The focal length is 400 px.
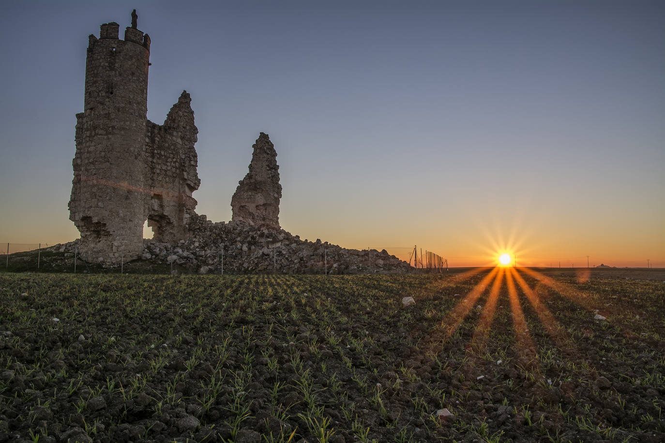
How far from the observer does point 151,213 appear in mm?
24562

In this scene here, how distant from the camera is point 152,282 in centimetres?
1212

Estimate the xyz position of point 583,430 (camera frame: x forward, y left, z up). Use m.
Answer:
(3.48, -2.19, -1.82)

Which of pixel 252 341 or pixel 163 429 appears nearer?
pixel 163 429

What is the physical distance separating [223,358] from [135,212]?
18812mm

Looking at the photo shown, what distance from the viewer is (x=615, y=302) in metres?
10.6

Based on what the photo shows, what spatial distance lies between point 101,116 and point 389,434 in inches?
887

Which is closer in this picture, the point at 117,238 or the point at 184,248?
the point at 117,238

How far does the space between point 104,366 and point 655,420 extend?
18.1ft

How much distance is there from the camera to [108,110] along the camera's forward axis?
20.8m

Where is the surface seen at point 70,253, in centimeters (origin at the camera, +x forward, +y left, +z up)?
(2139, 1400, -172)

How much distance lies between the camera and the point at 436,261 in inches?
1219

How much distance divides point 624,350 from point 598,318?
2689mm

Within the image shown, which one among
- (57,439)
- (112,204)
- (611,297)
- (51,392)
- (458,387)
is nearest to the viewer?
(57,439)

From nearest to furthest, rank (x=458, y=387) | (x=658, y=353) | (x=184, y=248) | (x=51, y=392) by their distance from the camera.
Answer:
(x=51, y=392), (x=458, y=387), (x=658, y=353), (x=184, y=248)

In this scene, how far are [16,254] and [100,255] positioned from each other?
6.74 metres

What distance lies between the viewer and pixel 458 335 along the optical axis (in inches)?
257

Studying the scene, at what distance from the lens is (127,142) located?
68.5ft

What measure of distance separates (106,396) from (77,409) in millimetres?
272

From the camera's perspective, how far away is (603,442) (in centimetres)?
322

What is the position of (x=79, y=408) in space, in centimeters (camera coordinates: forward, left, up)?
(345, 218, -162)

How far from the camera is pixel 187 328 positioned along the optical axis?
640cm
